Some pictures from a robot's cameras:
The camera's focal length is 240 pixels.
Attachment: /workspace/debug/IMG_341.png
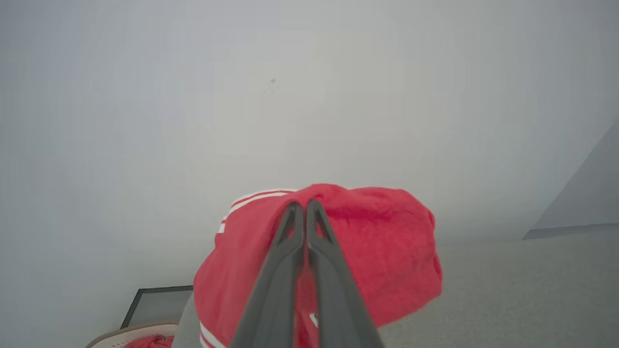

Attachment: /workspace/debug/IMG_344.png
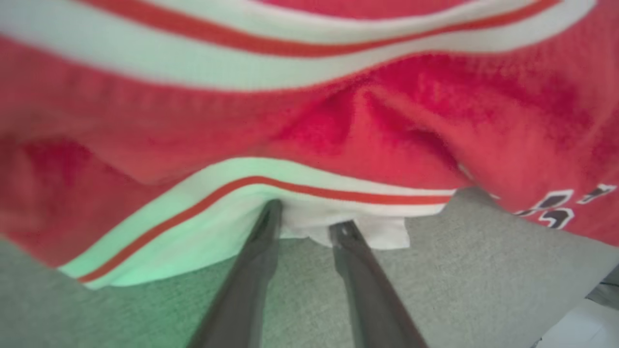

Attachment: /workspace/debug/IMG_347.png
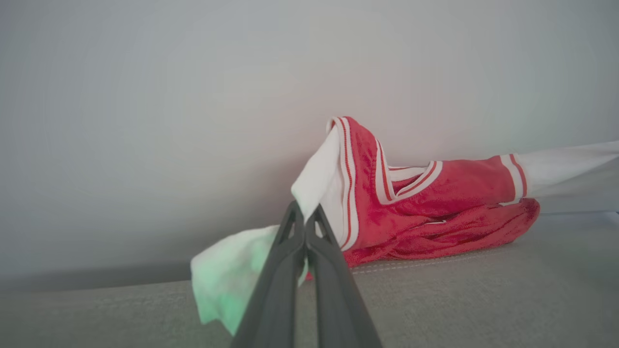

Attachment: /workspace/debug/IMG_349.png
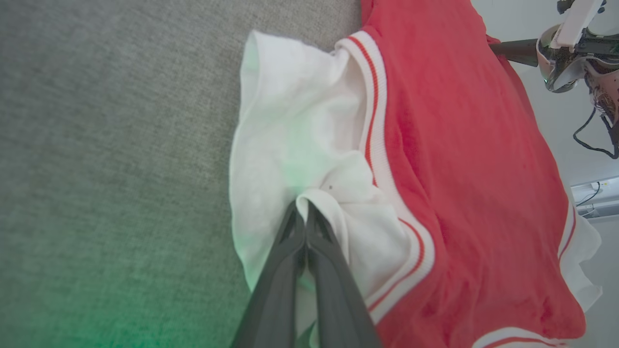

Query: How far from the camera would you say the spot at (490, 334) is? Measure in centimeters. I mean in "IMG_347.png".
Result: 16.7 cm
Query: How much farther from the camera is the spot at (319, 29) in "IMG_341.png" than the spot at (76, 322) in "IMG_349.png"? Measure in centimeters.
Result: 29.3 cm
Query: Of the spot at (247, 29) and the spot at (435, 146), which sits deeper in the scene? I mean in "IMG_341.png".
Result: the spot at (435, 146)
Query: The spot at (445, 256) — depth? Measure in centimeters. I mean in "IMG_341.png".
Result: 48.7 cm
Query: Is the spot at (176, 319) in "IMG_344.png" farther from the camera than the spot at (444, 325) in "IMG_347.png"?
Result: no
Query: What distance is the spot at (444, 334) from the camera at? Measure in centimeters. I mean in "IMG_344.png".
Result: 12.3 cm
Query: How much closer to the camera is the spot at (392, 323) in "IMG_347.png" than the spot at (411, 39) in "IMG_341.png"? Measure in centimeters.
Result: 20.2 cm
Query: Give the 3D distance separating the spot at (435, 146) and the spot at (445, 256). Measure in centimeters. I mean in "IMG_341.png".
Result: 23.0 cm
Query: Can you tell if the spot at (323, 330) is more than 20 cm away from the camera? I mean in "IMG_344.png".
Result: no
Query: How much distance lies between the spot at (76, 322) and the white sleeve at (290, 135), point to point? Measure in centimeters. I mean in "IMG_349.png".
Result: 8.6 cm
